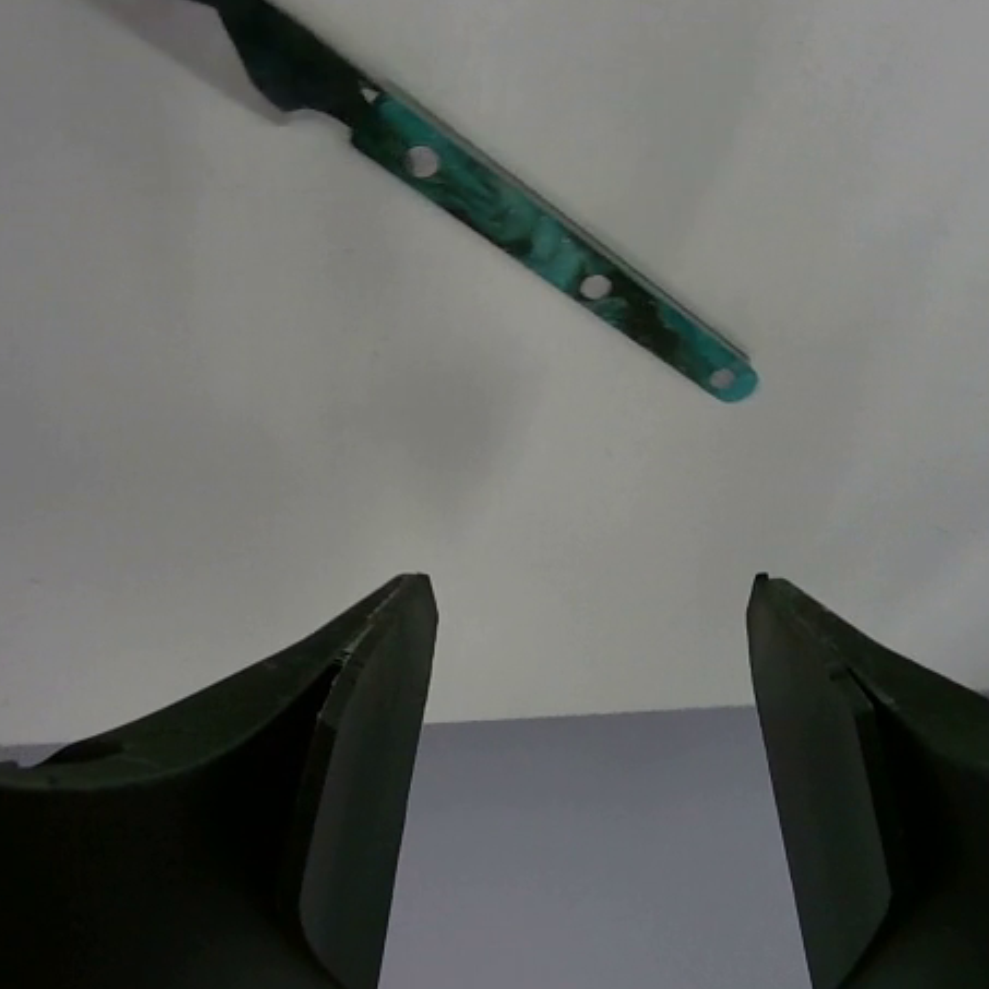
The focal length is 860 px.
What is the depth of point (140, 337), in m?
0.181
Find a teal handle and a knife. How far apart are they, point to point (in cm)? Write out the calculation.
Teal handle: at (391, 132), depth ≈ 15.3 cm
Knife: at (291, 66), depth ≈ 14.3 cm
Offset across the image ≈ 1.7 cm
Depth offset = 15.3 - 14.3 = 1.0 cm
Straight-line distance = sqrt(offset across the image^2 + depth offset^2) = sqrt(1.7^2 + 1.0^2) = 2.0 cm
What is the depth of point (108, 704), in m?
0.293
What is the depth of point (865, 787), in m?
0.081
